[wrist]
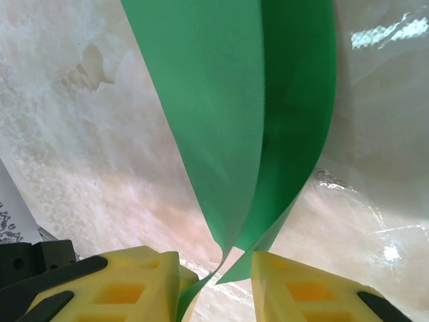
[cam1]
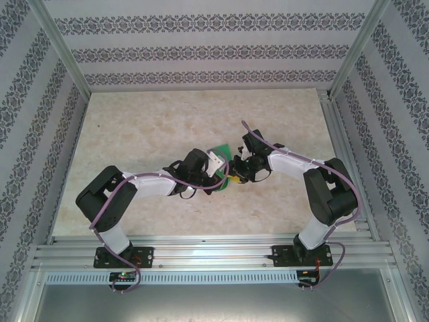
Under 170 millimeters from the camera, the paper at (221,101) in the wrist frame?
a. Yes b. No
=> a. Yes
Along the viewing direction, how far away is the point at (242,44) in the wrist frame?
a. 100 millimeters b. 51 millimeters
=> a. 100 millimeters
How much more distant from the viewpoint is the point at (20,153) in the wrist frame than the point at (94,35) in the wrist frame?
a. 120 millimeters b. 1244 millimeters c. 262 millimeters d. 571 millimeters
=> c. 262 millimeters
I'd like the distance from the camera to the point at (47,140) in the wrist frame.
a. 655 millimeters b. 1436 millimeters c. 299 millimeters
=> c. 299 millimeters
